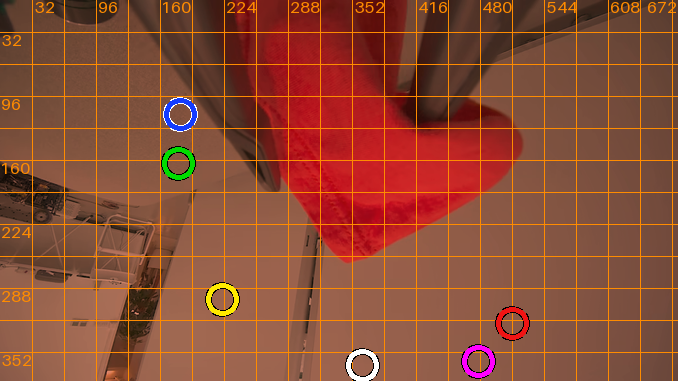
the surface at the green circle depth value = 63 cm
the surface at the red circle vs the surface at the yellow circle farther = The surface at the yellow circle
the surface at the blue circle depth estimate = 45 cm
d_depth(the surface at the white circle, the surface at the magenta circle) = 13 cm
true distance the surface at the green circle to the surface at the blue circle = 22 cm
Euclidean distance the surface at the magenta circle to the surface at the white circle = 24 cm
